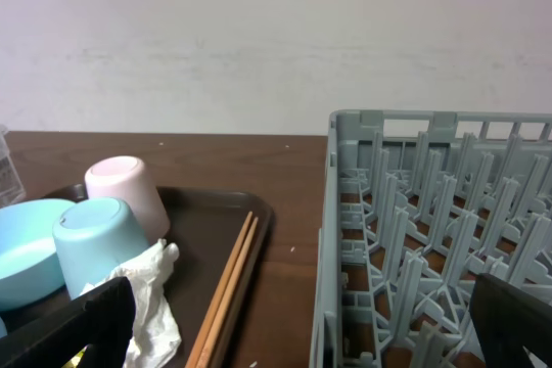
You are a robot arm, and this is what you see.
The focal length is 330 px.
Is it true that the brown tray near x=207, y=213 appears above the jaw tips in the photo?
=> Yes.
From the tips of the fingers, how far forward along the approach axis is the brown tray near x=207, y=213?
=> Roughly 28.1 centimetres.
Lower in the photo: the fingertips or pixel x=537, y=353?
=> Pixel x=537, y=353.
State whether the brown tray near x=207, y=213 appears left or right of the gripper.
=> Left.
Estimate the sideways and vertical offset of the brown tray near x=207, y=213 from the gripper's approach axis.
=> Left by 11.9 centimetres, then down by 13.1 centimetres.
